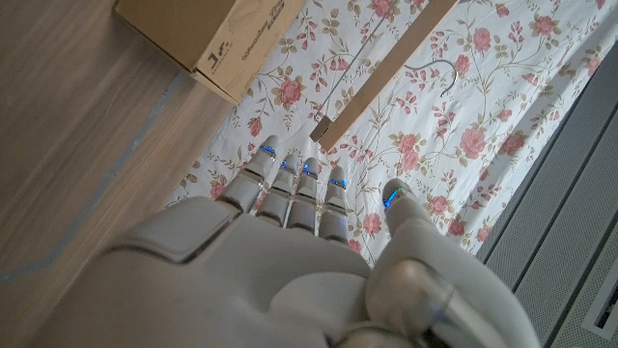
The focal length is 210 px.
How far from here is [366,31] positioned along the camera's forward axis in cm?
59.0

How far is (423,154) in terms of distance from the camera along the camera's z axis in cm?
64.9

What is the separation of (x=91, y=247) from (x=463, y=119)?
2.949ft

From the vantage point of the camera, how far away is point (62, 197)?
0.219m

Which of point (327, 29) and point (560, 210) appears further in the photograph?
point (560, 210)

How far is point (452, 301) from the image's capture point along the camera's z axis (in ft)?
0.158

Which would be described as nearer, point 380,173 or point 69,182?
point 69,182

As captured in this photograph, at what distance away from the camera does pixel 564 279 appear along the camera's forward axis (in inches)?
41.17

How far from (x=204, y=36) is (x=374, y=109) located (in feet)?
1.727

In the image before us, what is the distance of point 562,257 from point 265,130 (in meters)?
1.559

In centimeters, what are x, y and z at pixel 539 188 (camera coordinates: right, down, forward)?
(134.3, 3.6, 127.5)

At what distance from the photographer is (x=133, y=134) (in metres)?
0.259

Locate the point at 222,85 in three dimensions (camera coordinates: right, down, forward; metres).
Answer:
(-0.096, -0.094, 0.227)

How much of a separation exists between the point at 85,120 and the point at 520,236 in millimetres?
1765

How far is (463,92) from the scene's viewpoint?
2.128 ft

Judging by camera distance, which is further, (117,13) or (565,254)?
(565,254)

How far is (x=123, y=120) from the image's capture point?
0.756 ft
